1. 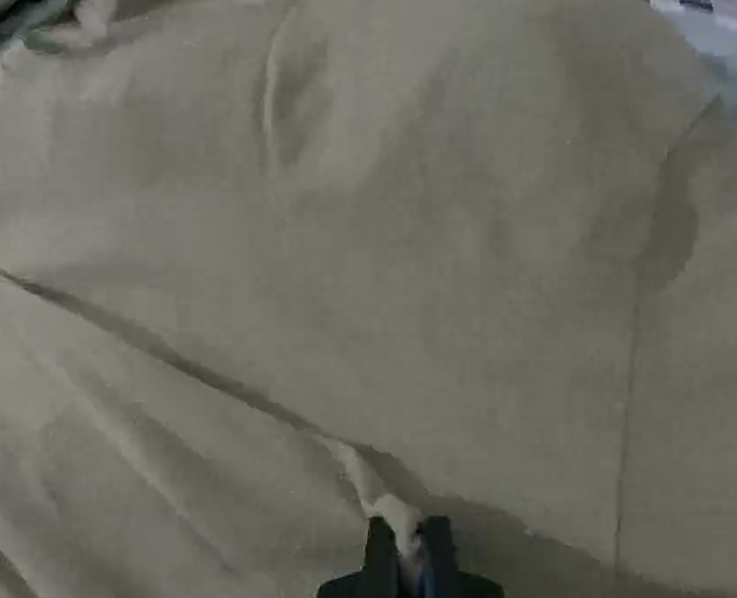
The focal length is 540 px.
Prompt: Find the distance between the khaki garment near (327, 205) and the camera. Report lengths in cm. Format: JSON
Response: {"value_cm": 15.1}

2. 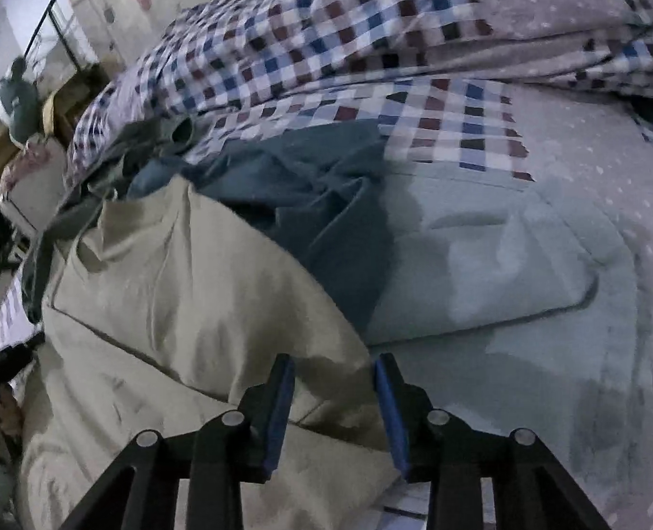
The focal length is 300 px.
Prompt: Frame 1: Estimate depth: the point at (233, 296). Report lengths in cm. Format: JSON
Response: {"value_cm": 14.8}

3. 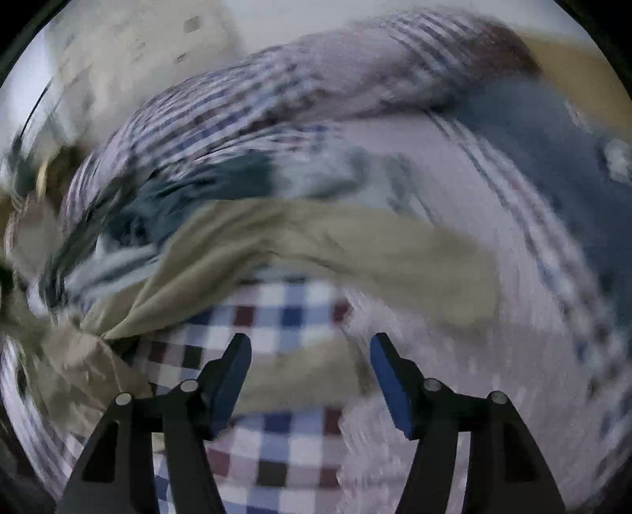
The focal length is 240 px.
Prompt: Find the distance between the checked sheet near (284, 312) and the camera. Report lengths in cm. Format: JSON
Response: {"value_cm": 20.4}

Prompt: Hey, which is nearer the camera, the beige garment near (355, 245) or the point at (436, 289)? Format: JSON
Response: {"value": "point at (436, 289)"}

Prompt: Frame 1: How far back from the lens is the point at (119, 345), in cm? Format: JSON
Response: {"value_cm": 15.0}

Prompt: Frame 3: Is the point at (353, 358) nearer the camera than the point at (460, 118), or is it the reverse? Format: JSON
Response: {"value": "point at (353, 358)"}

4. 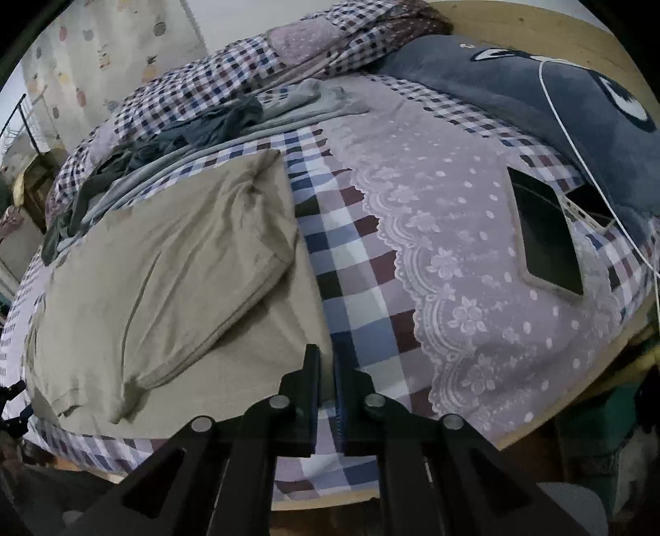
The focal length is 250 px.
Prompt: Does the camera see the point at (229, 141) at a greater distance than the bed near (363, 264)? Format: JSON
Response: {"value": true}

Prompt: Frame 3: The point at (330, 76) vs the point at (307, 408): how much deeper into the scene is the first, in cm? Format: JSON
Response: {"value_cm": 27.3}

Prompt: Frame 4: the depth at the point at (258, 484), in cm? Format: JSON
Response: {"value_cm": 4.9}

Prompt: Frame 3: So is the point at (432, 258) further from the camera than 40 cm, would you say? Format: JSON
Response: {"value": false}

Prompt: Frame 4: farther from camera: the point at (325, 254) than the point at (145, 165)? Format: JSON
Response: {"value": false}

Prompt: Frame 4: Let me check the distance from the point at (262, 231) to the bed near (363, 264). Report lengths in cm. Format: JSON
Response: {"value_cm": 8.6}

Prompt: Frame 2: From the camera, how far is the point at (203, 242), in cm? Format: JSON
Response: {"value_cm": 15.7}

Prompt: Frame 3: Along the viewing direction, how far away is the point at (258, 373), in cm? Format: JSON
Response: {"value_cm": 17.3}

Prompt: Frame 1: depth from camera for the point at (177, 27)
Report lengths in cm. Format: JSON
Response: {"value_cm": 19.8}

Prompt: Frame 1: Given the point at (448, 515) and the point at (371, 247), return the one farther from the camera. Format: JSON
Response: {"value": "point at (371, 247)"}

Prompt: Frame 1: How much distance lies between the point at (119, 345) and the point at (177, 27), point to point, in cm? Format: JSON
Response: {"value_cm": 13.5}

